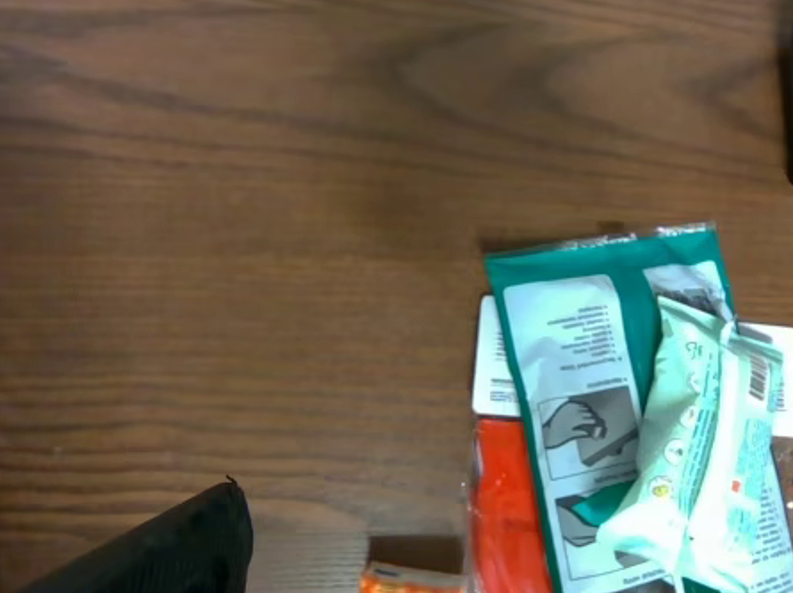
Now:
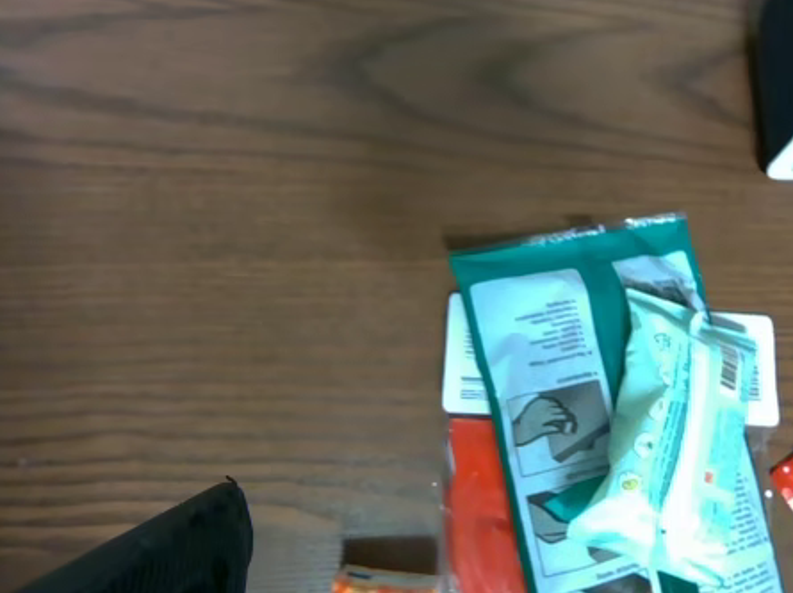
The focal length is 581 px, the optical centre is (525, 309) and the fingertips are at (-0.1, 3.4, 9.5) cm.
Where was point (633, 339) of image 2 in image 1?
[664, 346]
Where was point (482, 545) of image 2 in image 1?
[508, 547]
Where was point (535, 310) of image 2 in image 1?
[567, 315]
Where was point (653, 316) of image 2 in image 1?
[684, 324]
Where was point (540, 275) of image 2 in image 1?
[573, 280]
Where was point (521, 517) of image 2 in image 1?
[549, 520]
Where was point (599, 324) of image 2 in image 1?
[630, 331]
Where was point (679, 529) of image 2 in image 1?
[707, 536]
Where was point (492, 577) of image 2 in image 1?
[518, 579]
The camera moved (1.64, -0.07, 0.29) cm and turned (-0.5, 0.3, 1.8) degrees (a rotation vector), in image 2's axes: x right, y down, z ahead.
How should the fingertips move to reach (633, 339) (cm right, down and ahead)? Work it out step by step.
Same point in image 1: (664, 346)
Lens distortion: small
Corrected for the turn = (664, 346) rotated by (0.5, -0.3, -1.8) degrees = (662, 337)
Shift in x = 662 - 633 = 29 px
Pixels from centre = 662 - 525 = 137 px
Depth = (focal length · move right - pixels from centre · move ahead) / shift = (581 · 1.64 - 137 · 0.29) / 29 = (952.84 - 39.73) / 29 = 913.11 / 29 = 31.5 cm
Right of the camera = (x - centre x) · depth / focal length = (633 - 525) · 31.5 / 581 = 5.9 cm
Down from the camera = (y - centre y) · depth / focal length = (339 - 309) · 31.5 / 581 = 1.6 cm
From the fingertips = (right, down, depth) - fingertips = (5.9, 1.6, 31.5) - (-0.1, 3.4, 9.5) = (6.0, -1.8, 22.0) cm
Between the fingers? no
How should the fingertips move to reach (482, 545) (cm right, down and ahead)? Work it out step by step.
Same point in image 1: (508, 547)
Lens distortion: small
Corrected for the turn = (508, 547) rotated by (0.5, -0.3, -1.8) degrees = (512, 542)
Shift in x = 512 - 482 = 30 px
Pixels from centre = 512 - 525 = -13 px
Depth = (focal length · move right - pixels from centre · move ahead) / shift = (581 · 1.64 - (-13) · 0.29) / 30 = (952.84 - (-3.77)) / 30 = 956.61 / 30 = 31.9 cm
Right of the camera = (x - centre x) · depth / focal length = (482 - 525) · 31.9 / 581 = -2.4 cm
Down from the camera = (y - centre y) · depth / focal length = (545 - 309) · 31.9 / 581 = 13.0 cm
From the fingertips = (right, down, depth) - fingertips = (-2.4, 13.0, 31.9) - (-0.1, 3.4, 9.5) = (-2.3, 9.6, 22.4) cm
Between the fingers? no
